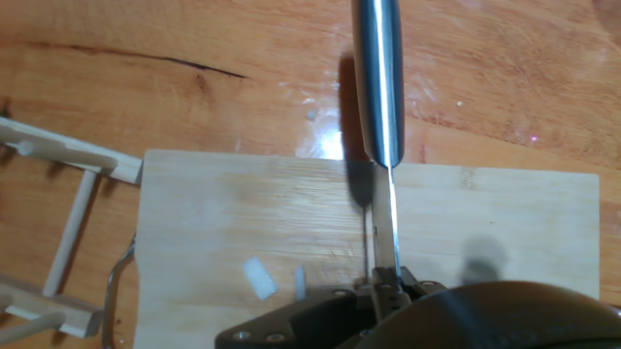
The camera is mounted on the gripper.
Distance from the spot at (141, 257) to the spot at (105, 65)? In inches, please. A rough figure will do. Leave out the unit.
6

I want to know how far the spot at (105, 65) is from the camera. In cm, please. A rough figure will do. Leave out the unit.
36

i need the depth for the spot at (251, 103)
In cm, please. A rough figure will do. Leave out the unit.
35

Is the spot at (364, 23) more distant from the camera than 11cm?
yep

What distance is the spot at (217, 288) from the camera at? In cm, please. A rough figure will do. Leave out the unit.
32

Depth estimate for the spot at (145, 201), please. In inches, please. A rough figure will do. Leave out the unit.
13

